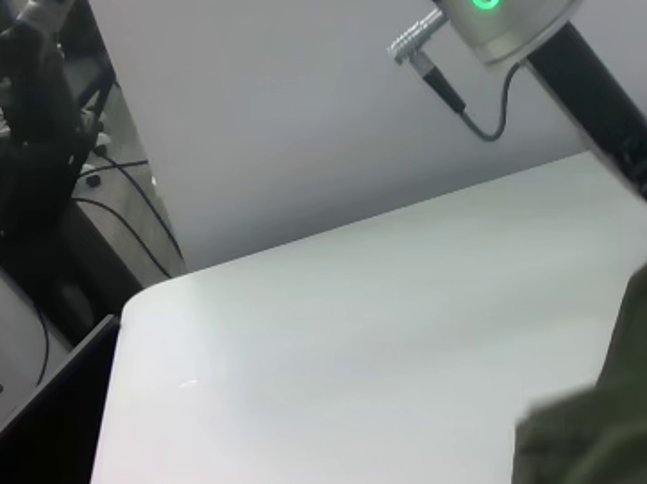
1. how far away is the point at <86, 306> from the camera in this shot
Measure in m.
The camera is 1.687 meters from the point at <86, 306>.
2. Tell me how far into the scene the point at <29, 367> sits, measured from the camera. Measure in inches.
The point at <29, 367> sits about 66.5 inches away.
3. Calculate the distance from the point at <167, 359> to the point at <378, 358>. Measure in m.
approx 0.146 meters
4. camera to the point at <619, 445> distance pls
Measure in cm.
It's roughly 45.9 centimeters from the lens.
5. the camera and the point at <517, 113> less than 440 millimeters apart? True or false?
False.
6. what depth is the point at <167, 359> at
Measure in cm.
Approximately 66.9 centimeters.
